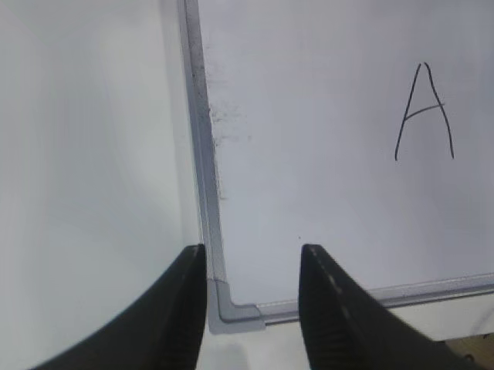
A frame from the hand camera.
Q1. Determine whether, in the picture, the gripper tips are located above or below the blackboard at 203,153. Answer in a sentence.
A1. In the picture, the gripper tips are below the blackboard at 203,153.

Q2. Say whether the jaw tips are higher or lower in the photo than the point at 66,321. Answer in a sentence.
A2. The jaw tips are higher in the photo.

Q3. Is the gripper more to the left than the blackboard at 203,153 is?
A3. No

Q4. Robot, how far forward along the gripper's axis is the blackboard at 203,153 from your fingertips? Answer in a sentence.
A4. Looking down the gripper's axis, the fingertips are behind the blackboard at 203,153 by 212 mm.

